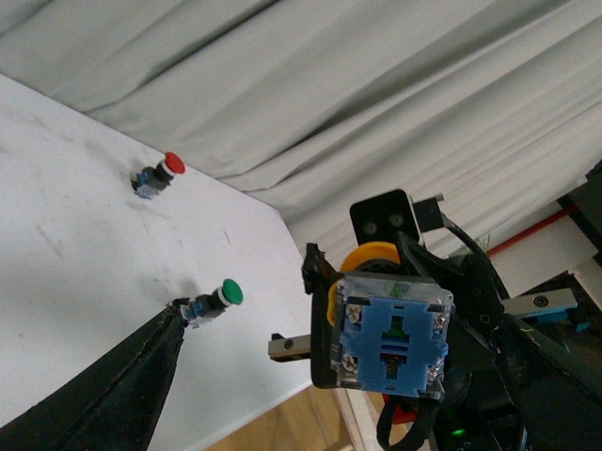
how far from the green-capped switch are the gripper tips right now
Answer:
41.8 cm
